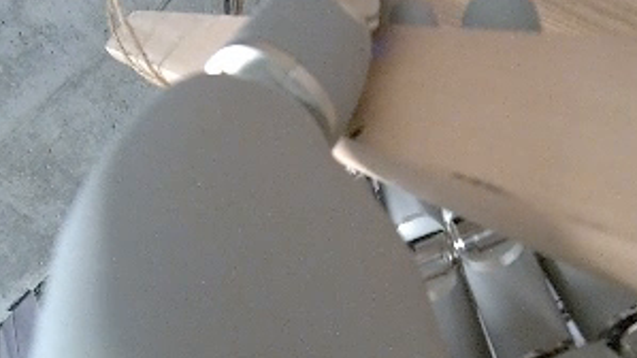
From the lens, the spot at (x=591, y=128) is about 7.1 cm away.
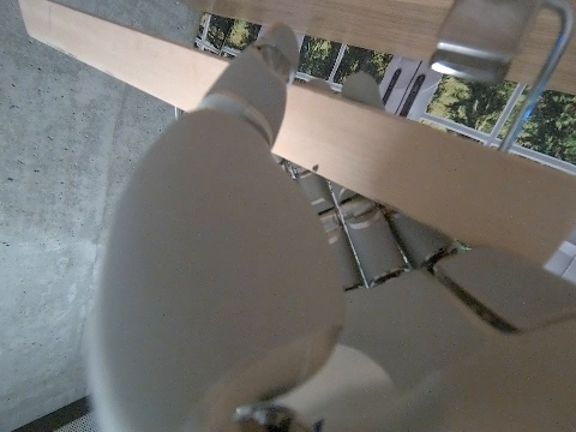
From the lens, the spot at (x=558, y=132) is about 37.0 cm away.
